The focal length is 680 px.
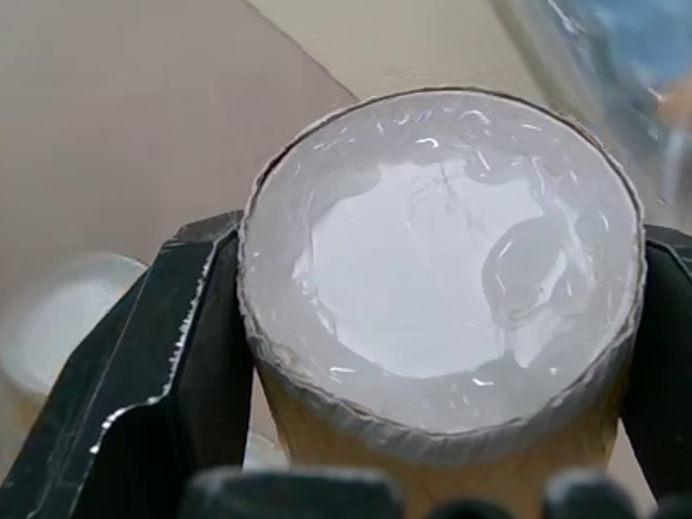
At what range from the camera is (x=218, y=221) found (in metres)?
0.092

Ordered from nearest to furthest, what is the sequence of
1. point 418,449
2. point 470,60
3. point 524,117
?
1. point 418,449
2. point 524,117
3. point 470,60

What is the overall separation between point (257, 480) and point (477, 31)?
0.471 m

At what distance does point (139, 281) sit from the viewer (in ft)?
0.250

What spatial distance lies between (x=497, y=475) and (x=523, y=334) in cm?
1.5

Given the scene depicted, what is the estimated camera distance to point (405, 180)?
0.298 ft

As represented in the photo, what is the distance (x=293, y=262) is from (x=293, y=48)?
0.392 meters

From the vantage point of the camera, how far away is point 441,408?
71 mm

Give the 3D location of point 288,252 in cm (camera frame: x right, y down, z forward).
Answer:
(-0.7, -0.1, 8.4)

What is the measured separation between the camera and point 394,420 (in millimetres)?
71

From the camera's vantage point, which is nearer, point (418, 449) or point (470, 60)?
point (418, 449)

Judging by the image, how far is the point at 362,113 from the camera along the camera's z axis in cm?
9.9

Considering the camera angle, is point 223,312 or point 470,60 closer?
point 223,312

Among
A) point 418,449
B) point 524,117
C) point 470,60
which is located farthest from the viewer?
point 470,60

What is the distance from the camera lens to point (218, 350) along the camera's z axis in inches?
2.99

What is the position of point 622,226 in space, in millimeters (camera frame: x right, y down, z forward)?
(33, -4, 80)

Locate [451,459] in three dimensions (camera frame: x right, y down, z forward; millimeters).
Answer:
(11, 20, 71)

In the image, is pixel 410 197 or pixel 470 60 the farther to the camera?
pixel 470 60

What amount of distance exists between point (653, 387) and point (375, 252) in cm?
3.6

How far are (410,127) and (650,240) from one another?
36 millimetres

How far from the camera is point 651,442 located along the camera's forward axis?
0.079 meters

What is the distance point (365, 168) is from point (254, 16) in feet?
1.358

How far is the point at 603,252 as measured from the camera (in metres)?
0.078
